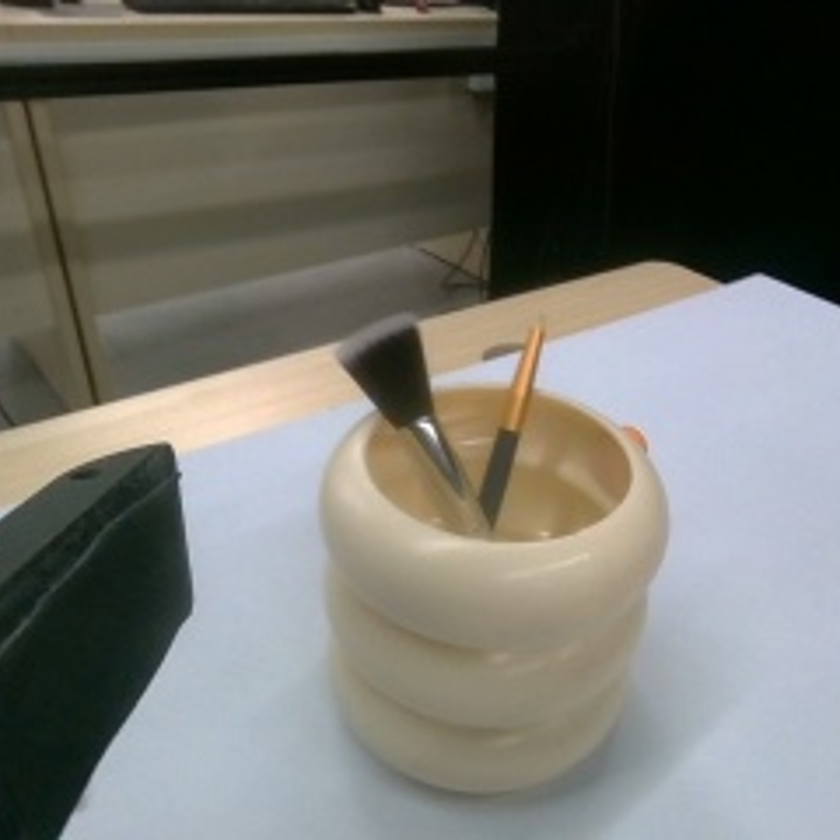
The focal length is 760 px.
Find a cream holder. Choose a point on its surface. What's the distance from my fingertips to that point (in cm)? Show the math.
Where the fingertips would meet: at (534, 470), depth ≈ 11.4 cm
Cream holder: at (488, 628), depth ≈ 19.2 cm
Ahead = object depth - fingertip depth = 19.2 - 11.4 = 7.8 cm
Right of the fingertips ≈ -0.5 cm
Down from the fingertips ≈ 4.5 cm
Total distance = √(ahead² + right² + down²) = √(7.8² + (-0.5)² + 4.5²) = 9.0 cm
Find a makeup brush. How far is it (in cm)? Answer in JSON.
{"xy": [383, 358], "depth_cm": 22.0}
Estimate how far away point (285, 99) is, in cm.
149.2
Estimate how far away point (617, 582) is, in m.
0.199
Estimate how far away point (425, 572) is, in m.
0.190
